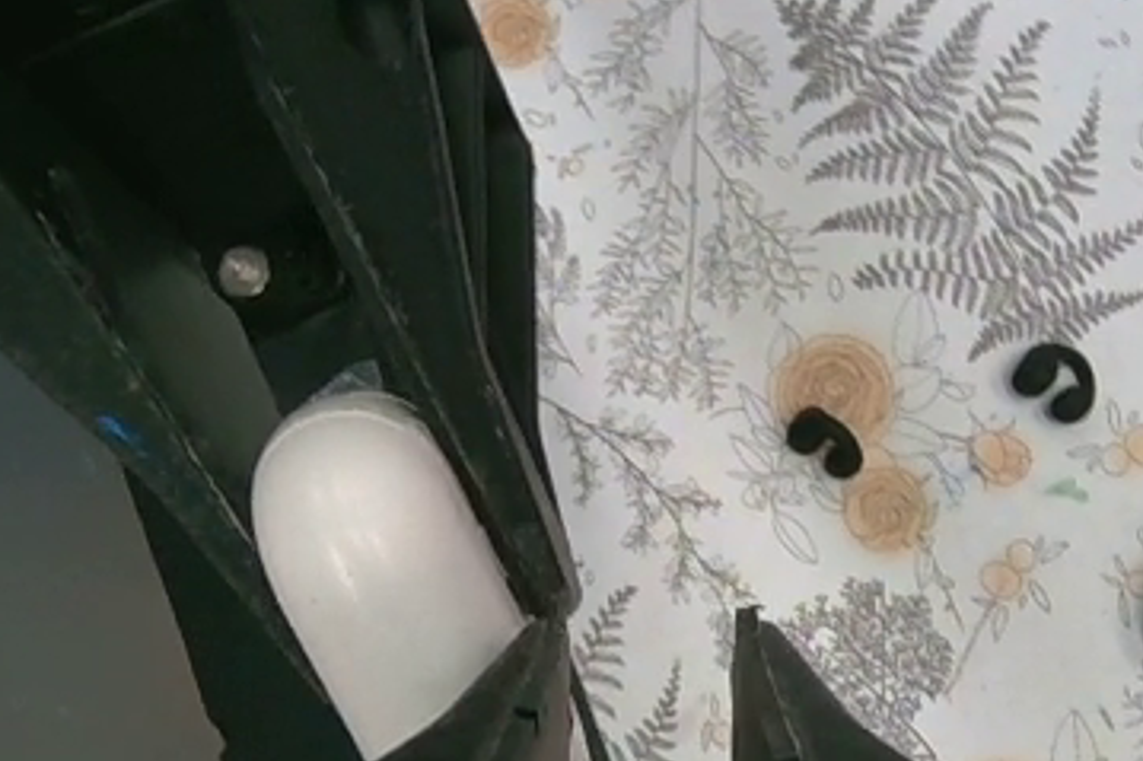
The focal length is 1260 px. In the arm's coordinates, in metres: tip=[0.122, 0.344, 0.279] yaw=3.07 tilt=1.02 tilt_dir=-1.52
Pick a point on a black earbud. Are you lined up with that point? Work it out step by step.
Black earbud: pixel (819, 428)
Going straight down, the gripper lands at: (823, 657)
Error right in the image ≈ 0.002 m
Error up in the image ≈ 0.071 m
Image right, in the arm's axes = (cos(yaw), sin(yaw)) = (cos(3.07), sin(3.07)) = (-0.997, 0.072)
Image up, in the arm's axes = (-sin(yaw), cos(yaw)) = (-0.072, -0.997)
Move = error right × image right + error up × image up = 0.002 × (-0.997, 0.072) + 0.071 × (-0.072, -0.997) = (-0.007, -0.071) m
Goal = tip + move = (0.122, 0.344) + (-0.007, -0.071) = (0.115, 0.273) m
Distance to move = √((-0.007)² + (-0.071)²) = 0.071 m
Lined up (within 0.02 m)? 0.071 ≥ 0.02, so no
